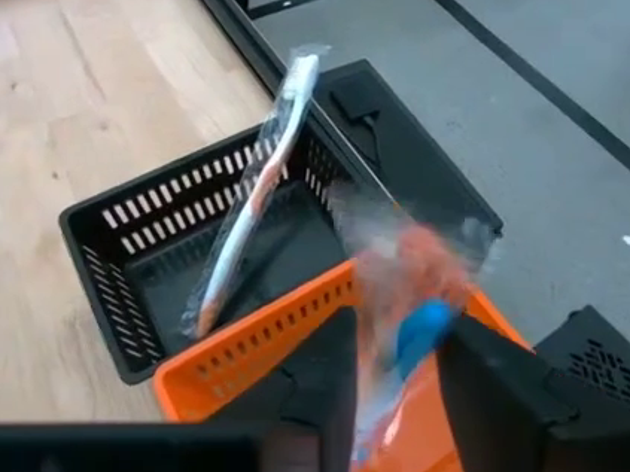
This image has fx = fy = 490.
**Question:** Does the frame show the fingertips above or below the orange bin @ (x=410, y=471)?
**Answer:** Above.

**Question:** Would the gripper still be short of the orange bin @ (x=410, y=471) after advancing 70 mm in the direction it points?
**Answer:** Yes.

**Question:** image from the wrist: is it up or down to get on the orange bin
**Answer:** Down.

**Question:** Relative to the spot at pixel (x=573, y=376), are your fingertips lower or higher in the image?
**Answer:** Higher.

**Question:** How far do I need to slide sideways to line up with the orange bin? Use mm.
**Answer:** Right by 21 mm.

